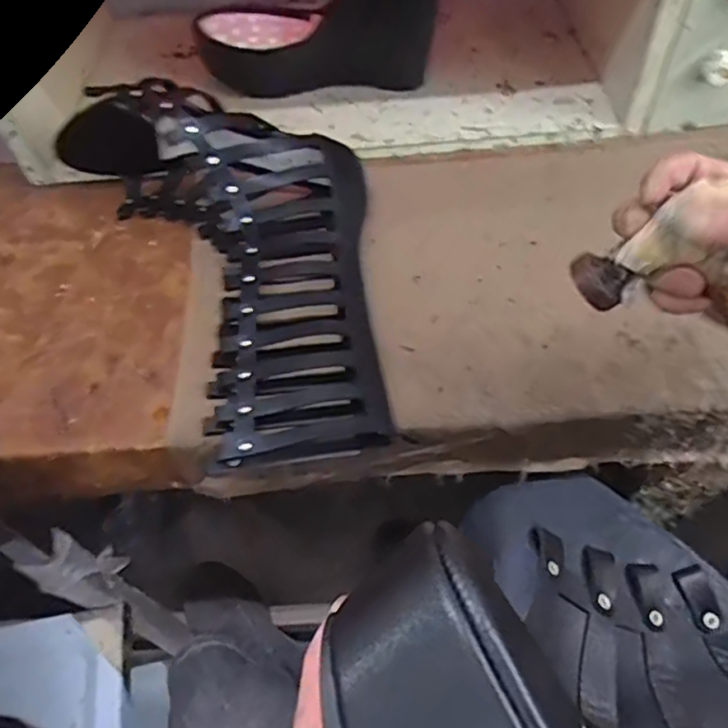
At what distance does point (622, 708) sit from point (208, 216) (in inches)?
19.33

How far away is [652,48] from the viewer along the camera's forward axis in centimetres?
55.3

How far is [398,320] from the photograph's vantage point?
1.672ft

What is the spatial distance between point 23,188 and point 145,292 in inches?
8.23

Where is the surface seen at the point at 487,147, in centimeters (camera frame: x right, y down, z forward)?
(11.9, -20.8, 61.8)

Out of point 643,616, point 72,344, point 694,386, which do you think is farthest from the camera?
point 72,344

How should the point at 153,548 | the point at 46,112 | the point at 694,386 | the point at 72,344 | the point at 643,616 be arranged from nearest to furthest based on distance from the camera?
the point at 643,616 < the point at 694,386 < the point at 72,344 < the point at 46,112 < the point at 153,548

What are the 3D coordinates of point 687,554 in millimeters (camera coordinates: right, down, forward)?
(246, 145, 489)

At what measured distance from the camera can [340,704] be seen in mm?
153

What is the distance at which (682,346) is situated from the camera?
1.563ft

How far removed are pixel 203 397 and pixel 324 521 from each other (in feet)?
2.31

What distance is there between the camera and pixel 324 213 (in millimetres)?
514

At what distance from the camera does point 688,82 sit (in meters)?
0.58

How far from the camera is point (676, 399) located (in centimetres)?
45.5

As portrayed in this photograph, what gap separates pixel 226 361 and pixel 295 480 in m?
0.11

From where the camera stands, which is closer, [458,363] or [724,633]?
[724,633]

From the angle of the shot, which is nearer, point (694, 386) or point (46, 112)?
point (694, 386)

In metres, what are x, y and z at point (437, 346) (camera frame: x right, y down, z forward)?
(0.057, -0.014, 0.495)

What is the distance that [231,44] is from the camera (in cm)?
64.6

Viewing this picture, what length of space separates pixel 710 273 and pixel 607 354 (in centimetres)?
15.8

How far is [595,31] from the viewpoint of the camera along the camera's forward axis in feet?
2.12

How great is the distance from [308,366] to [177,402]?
0.341 ft
